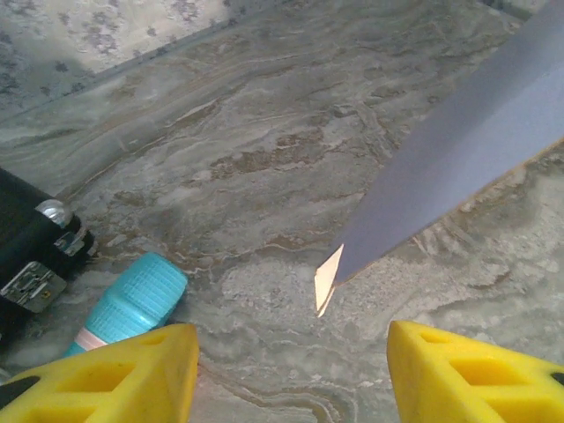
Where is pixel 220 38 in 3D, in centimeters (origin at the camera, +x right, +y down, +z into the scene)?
(-8.7, -23.1, 45.7)

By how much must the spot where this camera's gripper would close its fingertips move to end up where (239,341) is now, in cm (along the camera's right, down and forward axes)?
(-3.5, 5.7, 15.1)

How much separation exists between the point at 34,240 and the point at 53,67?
0.883 feet

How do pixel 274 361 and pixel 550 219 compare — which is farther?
pixel 550 219

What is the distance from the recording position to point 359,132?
14.10 inches

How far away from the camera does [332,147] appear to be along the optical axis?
13.65 inches

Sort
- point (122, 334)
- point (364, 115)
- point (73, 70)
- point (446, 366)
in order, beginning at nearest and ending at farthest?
point (446, 366) < point (122, 334) < point (364, 115) < point (73, 70)

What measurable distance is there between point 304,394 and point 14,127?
39.2cm

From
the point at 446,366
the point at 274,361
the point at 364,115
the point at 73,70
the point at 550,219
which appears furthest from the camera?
the point at 73,70

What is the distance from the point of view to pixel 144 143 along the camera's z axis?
0.351 metres

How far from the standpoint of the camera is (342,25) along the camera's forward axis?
472 mm

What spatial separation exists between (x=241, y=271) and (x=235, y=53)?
299mm

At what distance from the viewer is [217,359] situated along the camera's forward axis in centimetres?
23.8

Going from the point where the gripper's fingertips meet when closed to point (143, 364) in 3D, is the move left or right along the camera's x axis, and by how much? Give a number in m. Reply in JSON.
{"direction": "left", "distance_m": 0.030}

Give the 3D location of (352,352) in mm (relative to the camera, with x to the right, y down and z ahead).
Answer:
(46, 98, 240)

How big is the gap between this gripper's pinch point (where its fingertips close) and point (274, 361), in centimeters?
15.9

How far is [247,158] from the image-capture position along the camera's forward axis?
0.340 meters

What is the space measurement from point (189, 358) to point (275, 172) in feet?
0.835

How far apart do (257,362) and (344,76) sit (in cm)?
32.9

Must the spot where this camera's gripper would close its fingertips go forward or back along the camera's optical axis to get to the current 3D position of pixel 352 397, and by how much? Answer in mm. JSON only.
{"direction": "forward", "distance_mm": 132}

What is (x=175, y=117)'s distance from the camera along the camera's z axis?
0.372 m

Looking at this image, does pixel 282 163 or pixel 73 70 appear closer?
pixel 282 163

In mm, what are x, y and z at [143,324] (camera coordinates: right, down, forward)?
(-89, 70, 214)

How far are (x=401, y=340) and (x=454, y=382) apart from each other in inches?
0.90

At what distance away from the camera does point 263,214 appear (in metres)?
0.303

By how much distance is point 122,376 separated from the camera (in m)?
0.071
